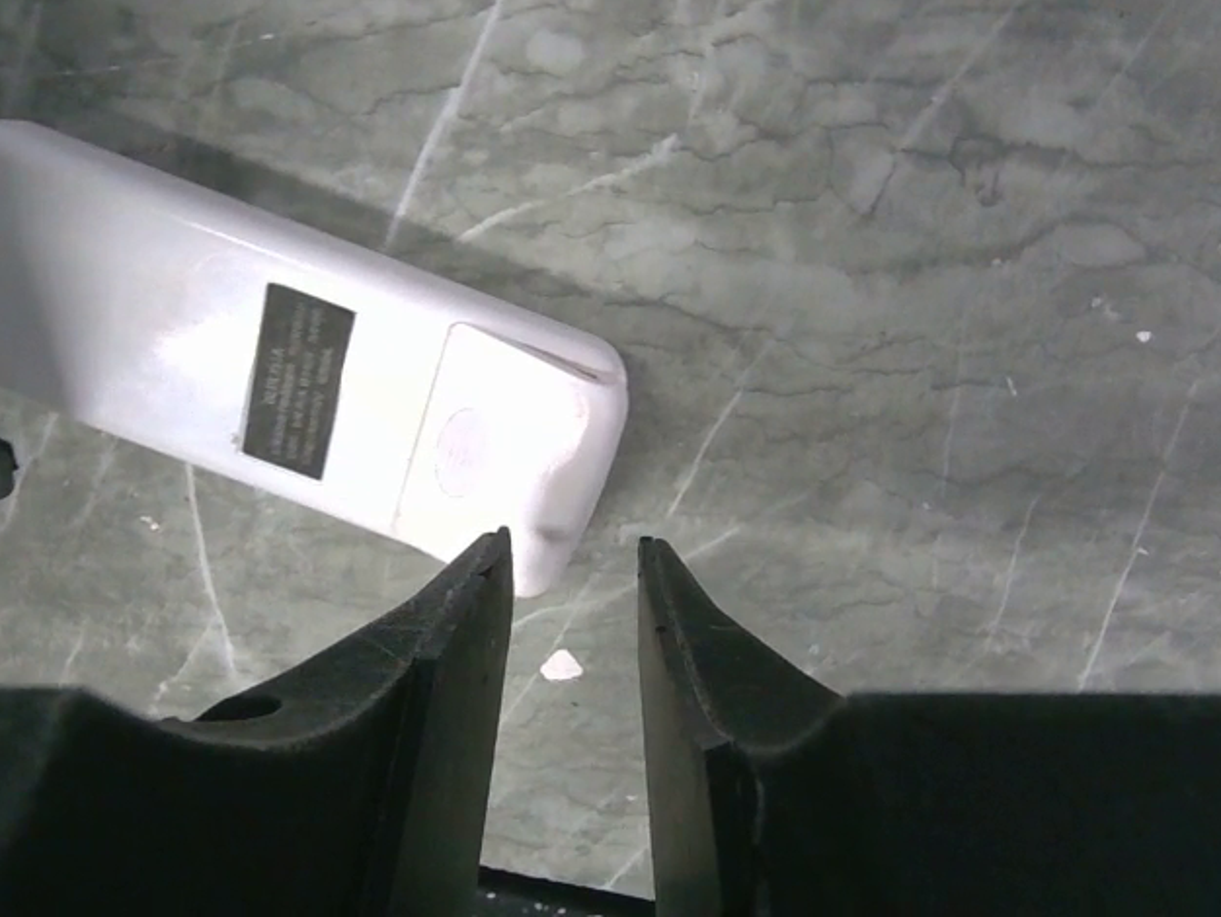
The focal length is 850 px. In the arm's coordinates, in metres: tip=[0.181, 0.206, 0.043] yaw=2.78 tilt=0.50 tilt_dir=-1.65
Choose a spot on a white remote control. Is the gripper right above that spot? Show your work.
White remote control: at (219, 332)
Where the gripper would land: (589, 505)
Offset right in the picture ≈ -0.069 m
Offset up in the picture ≈ 0.033 m
Picture right, in the arm's axes = (cos(yaw), sin(yaw)) = (cos(2.78), sin(2.78)) = (-0.935, 0.354)
Picture up, in the arm's axes = (-sin(yaw), cos(yaw)) = (-0.354, -0.935)
Move = offset right × picture right + offset up × picture up = -0.069 × (-0.935, 0.354) + 0.033 × (-0.354, -0.935) = (0.053, -0.055) m
Target = tip + move = (0.181, 0.206) + (0.053, -0.055) = (0.234, 0.151) m
Distance to move = √(0.053² + (-0.055)²) = 0.076 m
Lined up (within 0.02 m)? 0.076 ≥ 0.02, so no
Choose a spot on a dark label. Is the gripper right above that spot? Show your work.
Dark label: at (305, 336)
Where the gripper would land: (589, 505)
Offset right in the picture ≈ -0.053 m
Offset up in the picture ≈ 0.032 m
Picture right, in the arm's axes = (cos(yaw), sin(yaw)) = (cos(2.78), sin(2.78)) = (-0.935, 0.354)
Picture up, in the arm's axes = (-sin(yaw), cos(yaw)) = (-0.354, -0.935)
Move = offset right × picture right + offset up × picture up = -0.053 × (-0.935, 0.354) + 0.032 × (-0.354, -0.935) = (0.038, -0.049) m
Target = tip + move = (0.181, 0.206) + (0.038, -0.049) = (0.219, 0.157) m
Distance to move = √(0.038² + (-0.049)²) = 0.062 m
Lined up (within 0.02 m)? 0.062 ≥ 0.02, so no
